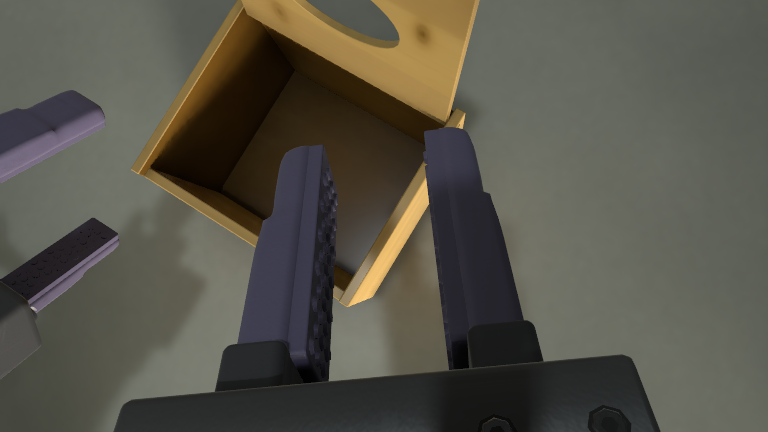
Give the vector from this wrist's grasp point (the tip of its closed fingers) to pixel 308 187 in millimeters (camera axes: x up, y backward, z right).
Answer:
(-7, 15, -15)

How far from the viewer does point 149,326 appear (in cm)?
33.1

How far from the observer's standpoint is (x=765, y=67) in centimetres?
31.0

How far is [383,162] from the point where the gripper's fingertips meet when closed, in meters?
0.194

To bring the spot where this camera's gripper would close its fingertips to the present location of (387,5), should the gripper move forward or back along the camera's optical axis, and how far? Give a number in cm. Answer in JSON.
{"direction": "forward", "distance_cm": 5.2}

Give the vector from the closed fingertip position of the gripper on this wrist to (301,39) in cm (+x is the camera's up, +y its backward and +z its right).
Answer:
(6.8, -11.4, -3.7)

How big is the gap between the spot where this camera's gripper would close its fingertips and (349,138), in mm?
201

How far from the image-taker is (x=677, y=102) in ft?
1.028

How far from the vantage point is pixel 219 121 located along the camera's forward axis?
0.939ft

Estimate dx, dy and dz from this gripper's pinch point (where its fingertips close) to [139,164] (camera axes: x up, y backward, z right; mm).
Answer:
(11, -117, -112)

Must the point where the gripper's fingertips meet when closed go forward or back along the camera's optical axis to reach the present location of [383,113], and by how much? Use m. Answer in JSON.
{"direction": "forward", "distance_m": 0.176}

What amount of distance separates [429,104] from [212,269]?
0.594 feet

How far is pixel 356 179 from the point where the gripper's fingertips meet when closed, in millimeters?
194

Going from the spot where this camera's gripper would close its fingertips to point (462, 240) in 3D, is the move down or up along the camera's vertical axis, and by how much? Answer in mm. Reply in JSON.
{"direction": "down", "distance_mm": 17}

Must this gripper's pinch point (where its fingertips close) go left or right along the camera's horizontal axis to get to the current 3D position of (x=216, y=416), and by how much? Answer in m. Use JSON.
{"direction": "left", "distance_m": 0.021}

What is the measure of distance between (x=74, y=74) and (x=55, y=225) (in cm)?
10.1

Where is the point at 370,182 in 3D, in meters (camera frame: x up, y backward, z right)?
(0.020, -0.322, -0.008)

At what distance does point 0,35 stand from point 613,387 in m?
0.439

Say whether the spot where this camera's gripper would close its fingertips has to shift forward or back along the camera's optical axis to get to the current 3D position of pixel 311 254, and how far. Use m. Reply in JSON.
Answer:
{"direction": "back", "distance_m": 0.029}

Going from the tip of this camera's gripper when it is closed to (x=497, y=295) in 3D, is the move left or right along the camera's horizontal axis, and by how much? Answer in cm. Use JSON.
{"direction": "right", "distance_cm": 2.0}
